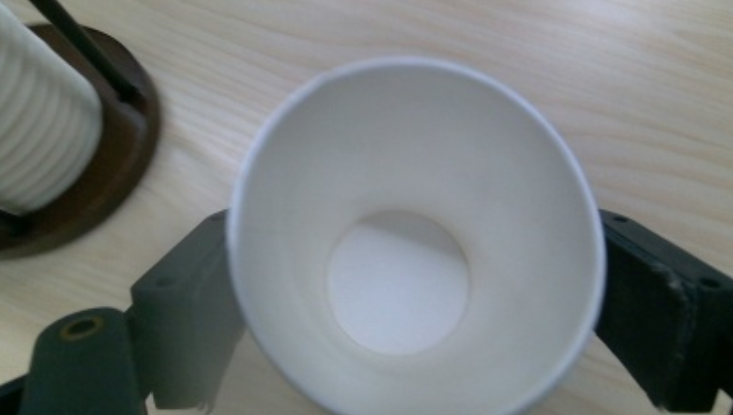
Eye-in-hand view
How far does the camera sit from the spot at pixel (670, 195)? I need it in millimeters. The spot at pixel (670, 195) sits about 160 mm away.
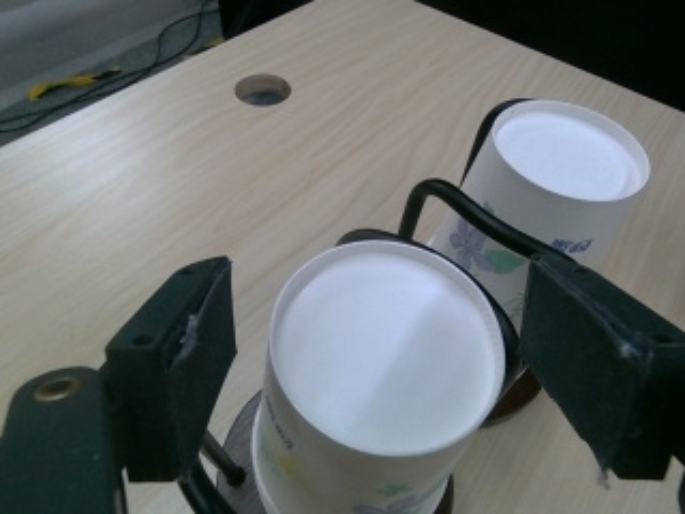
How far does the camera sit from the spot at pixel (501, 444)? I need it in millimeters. The spot at pixel (501, 444) sits about 237 mm away.
